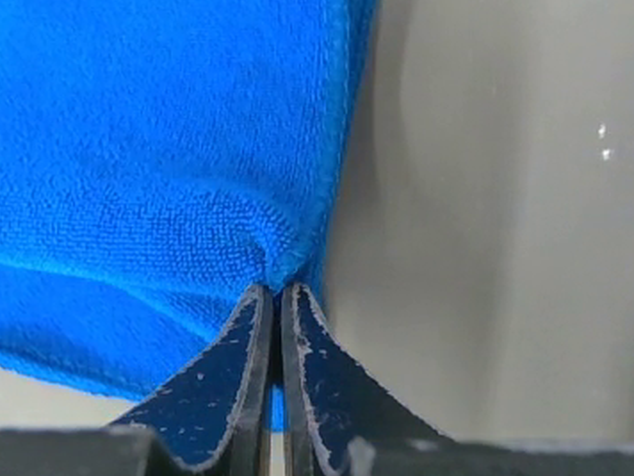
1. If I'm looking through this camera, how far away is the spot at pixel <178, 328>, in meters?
It's 0.187 m away.
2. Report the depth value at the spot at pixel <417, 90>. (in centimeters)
It's roughly 17.3 cm from the lens.
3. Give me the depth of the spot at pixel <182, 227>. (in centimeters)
I'd estimate 15.9 cm.
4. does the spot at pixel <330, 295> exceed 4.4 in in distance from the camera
Yes.
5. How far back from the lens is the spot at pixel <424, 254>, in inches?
It's about 6.9 in away.
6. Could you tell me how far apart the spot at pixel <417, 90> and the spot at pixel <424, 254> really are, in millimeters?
Roughly 41 mm.
